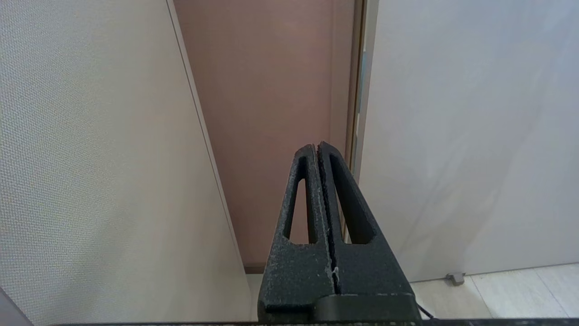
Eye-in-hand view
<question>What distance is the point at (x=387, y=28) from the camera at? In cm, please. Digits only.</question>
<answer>55.2</answer>
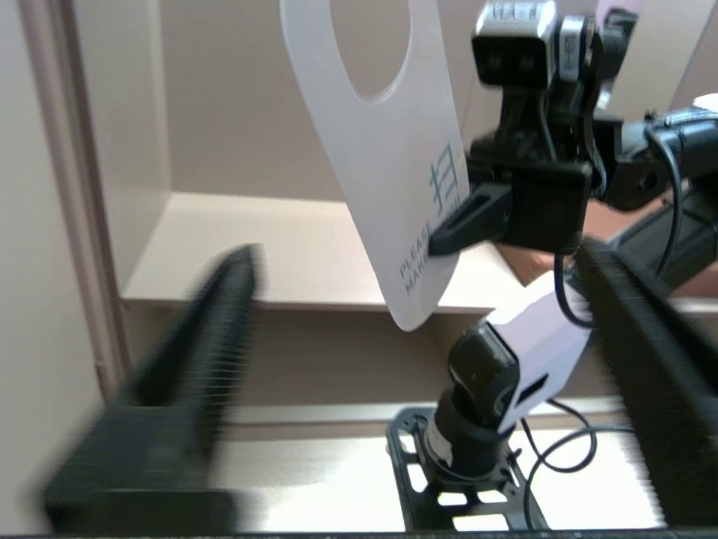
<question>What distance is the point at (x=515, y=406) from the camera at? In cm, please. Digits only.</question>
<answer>45.1</answer>
